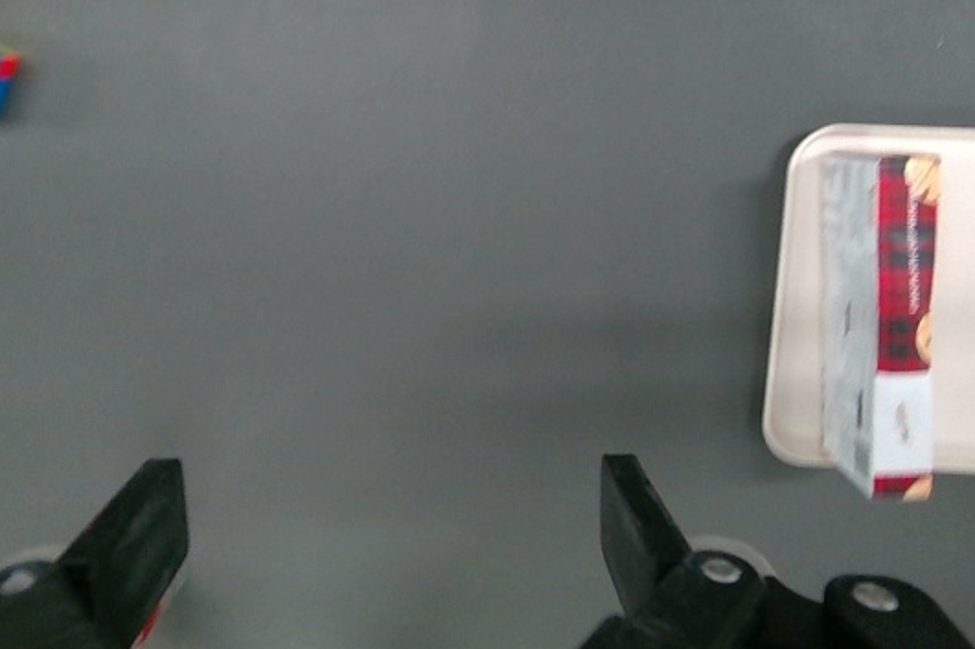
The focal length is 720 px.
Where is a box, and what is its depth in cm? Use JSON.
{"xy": [882, 201], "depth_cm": 44.7}
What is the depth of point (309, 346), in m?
0.552
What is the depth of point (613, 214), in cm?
52.7
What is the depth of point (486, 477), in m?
0.567
